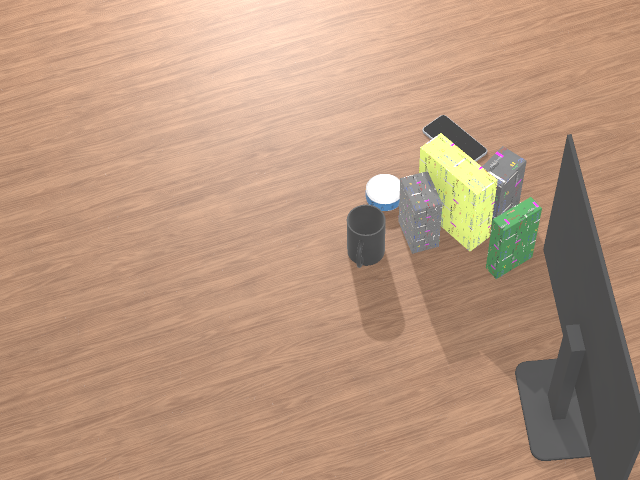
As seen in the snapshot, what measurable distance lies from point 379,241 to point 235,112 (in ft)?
1.808

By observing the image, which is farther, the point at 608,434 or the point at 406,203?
the point at 406,203

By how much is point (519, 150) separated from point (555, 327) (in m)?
0.477

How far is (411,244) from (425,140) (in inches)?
12.51

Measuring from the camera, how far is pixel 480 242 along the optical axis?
2.700 m

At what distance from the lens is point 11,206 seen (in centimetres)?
280.2

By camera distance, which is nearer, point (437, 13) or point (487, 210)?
point (487, 210)

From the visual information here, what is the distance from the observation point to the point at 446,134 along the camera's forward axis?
2.877 meters

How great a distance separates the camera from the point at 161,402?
250.4 centimetres

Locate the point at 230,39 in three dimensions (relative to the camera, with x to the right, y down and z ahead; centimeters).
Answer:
(-22.3, -50.0, 308.4)

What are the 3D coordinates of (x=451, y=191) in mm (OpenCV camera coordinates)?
(277, -102, 2605)

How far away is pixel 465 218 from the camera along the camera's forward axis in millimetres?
2624

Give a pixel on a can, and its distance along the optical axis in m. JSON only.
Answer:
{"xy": [383, 192], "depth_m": 2.751}

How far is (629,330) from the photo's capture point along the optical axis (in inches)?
101.17

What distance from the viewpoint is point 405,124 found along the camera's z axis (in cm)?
290.9

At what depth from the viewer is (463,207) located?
2.603 m

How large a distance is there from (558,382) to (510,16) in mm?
1115

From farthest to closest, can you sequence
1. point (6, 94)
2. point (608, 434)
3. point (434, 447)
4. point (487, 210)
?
point (6, 94) → point (487, 210) → point (434, 447) → point (608, 434)

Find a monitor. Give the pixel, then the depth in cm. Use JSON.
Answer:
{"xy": [582, 347], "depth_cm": 222.9}
